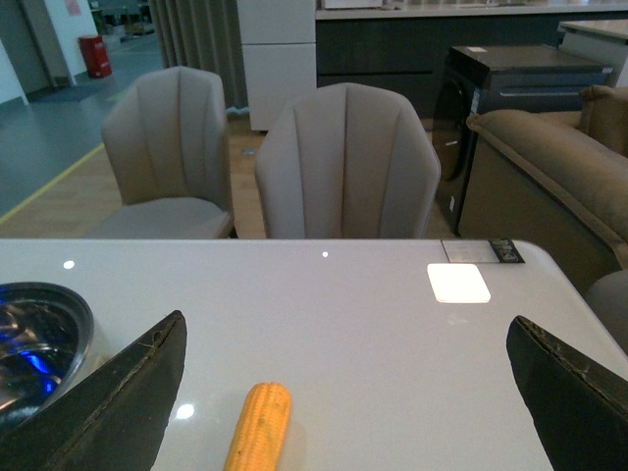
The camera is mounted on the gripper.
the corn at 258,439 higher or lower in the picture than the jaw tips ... lower
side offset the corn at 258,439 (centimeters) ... 6.1 to the left
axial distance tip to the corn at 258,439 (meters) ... 0.148
